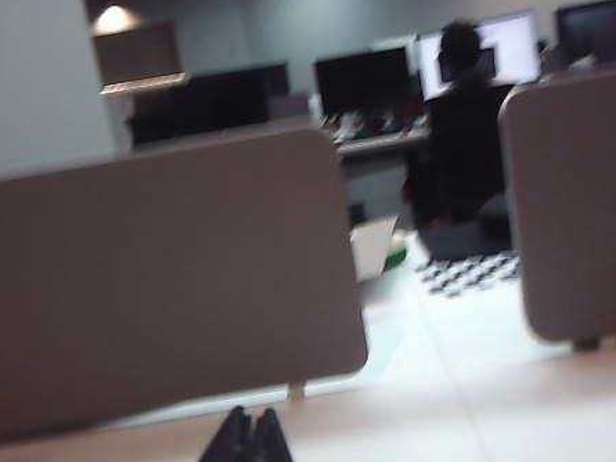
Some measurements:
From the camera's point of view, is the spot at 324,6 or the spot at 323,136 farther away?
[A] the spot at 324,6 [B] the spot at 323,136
A
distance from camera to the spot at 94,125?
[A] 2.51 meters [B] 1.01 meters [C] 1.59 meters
A
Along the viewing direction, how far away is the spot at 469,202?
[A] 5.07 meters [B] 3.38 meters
B
